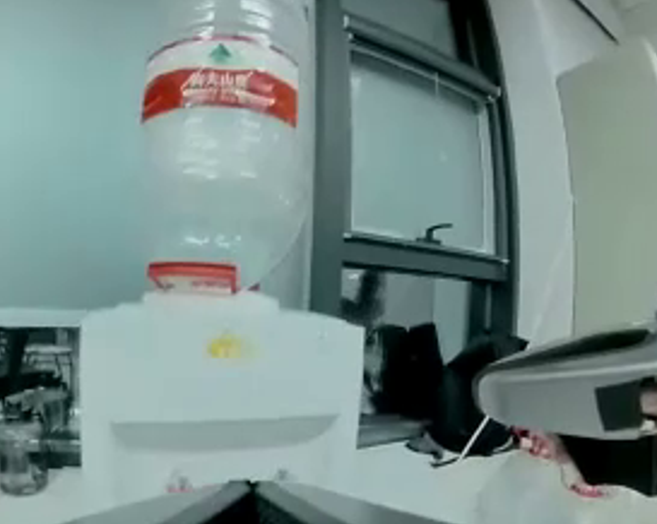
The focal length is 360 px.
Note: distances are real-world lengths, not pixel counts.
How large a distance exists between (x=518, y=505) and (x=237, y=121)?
109.2 centimetres

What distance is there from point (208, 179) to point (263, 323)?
0.173m

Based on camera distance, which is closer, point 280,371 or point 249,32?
point 280,371

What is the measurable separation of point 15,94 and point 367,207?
3.804ft

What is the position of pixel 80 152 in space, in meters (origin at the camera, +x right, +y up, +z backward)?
(-0.666, 0.328, -0.849)

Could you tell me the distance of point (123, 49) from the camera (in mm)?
929

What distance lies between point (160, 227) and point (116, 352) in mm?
162

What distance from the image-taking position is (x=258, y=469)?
0.358m

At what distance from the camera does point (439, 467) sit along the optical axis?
40.81 inches

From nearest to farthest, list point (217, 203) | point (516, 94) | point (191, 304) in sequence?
point (191, 304), point (217, 203), point (516, 94)

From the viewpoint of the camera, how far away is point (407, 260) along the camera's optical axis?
128.1 cm

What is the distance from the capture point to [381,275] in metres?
1.364

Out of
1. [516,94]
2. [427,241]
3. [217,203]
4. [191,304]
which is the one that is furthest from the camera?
[516,94]

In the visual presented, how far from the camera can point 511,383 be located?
161 mm

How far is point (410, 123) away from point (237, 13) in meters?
1.141

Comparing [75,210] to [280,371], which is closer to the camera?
[280,371]

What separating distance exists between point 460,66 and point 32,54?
1.589m

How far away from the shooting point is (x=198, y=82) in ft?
1.250

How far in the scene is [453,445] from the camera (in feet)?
3.735

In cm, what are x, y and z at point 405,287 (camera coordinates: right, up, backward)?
(30.1, -9.5, -143.7)

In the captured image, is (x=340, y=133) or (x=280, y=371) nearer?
(x=280, y=371)

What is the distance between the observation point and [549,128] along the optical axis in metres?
1.455

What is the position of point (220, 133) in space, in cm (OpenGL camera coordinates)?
(-11.5, 14.6, -38.6)
